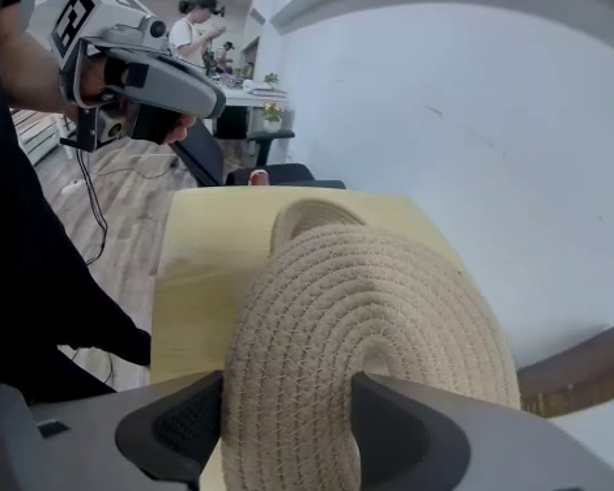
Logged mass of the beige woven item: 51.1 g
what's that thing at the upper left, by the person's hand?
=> It's a grey and white handheld device, apparently a gripper, with a black-and-white square marker on it.
Which is nearer to us in this shot, pixel (x=124, y=193) or the point at (x=375, y=320)?
=> the point at (x=375, y=320)
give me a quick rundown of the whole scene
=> A coiled beige woven item sits between two dark gripper fingers, over a pale yellow surface next to a white wall. Someone in dark clothing stands at the left with a handheld device. Farther back there are other people, a desk and some potted plants on a wood-look floor.
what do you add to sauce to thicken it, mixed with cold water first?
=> Cornstarch
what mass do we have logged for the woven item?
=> 51.1 g
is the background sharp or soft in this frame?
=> The background is fairly soft, with little fine detail on the people and desk at the back.
Tell me how far into the scene pixel (x=358, y=405) sits, measured from the camera.
=> about 73 millimeters
Let me check the distance from the point at (x=375, y=320) to pixel (x=358, y=405).
=> about 45 millimeters
